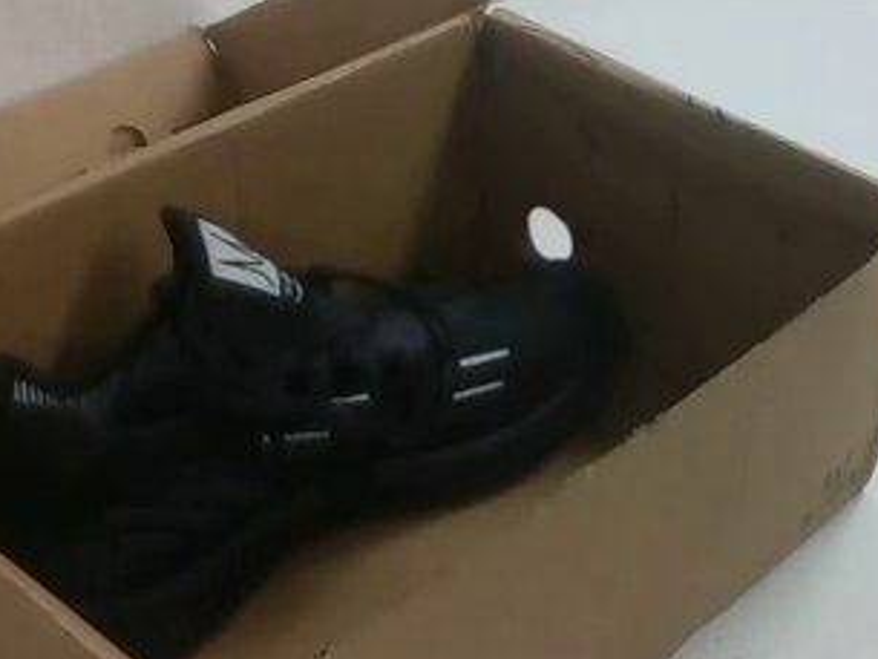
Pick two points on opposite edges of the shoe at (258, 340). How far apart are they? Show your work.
True size ≈ 12.5 cm
Endpoints: (190, 214), (355, 520)
Size in the image = √((355 - 190)² + (520 - 214)²) = 348 px
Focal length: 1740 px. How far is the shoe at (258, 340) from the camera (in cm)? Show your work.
Distance = focal length · true size / size in the image = 1740 · 12.5 / 348 = 62.5 cm
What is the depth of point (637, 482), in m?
0.516
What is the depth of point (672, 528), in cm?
55.2
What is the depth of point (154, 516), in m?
0.558
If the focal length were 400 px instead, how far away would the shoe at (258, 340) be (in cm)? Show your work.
Distance = focal length · true size / size in the image = 400 · 12.5 / 348 = 14.4 cm
